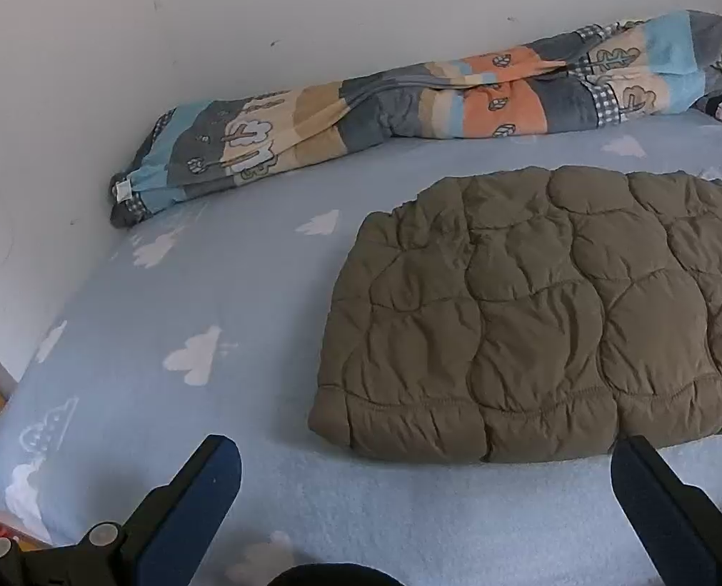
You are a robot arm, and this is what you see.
- The rolled patterned duvet at (401, 120) and the point at (72, 387): which one is nearer to the camera?
- the point at (72, 387)
- Using depth, how far is the brown quilted puffer garment at (587, 312) from the point at (387, 517) in metres?
- about 0.231 meters
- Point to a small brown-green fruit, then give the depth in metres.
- not found
- What's the front-to-back distance from the point at (515, 436) to the point at (179, 284), relative to the camera in metres?
- about 0.432 meters
